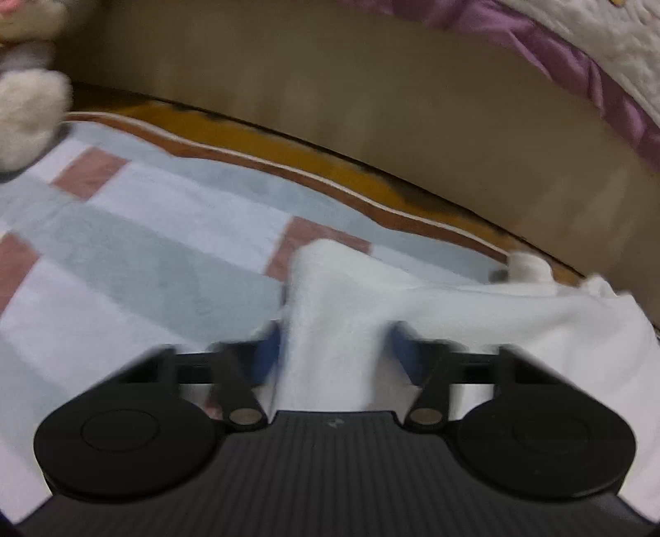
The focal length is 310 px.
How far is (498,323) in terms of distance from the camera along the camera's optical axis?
0.517 feet

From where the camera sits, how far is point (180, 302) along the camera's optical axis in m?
0.19

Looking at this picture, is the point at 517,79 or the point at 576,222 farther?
the point at 576,222

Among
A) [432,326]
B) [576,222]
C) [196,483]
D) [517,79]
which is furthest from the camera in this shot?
[576,222]

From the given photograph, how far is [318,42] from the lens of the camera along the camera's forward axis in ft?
0.73

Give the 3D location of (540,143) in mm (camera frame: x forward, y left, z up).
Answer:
(237, -201, 111)

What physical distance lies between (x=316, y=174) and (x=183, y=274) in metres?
0.16

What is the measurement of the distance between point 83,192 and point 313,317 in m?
0.26

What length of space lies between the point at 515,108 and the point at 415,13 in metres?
0.12

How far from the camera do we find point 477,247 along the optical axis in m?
0.30

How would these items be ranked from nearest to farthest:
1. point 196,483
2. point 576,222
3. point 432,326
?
point 196,483, point 432,326, point 576,222

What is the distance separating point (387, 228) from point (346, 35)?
18.1 cm

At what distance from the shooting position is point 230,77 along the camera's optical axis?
26.4cm

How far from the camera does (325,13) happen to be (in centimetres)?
20.0

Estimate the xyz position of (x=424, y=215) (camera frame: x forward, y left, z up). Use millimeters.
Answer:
(305, -92, 42)

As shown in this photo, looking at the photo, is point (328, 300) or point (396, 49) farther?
point (396, 49)

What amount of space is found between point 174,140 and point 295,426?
1.068 ft

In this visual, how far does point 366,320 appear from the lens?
0.524ft

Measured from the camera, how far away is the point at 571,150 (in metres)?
0.23

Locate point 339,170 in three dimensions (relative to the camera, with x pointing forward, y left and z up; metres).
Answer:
(0.308, -0.005, 0.088)

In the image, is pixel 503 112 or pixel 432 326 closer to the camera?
pixel 432 326

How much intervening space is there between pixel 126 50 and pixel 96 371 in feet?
1.15

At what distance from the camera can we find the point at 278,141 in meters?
0.31
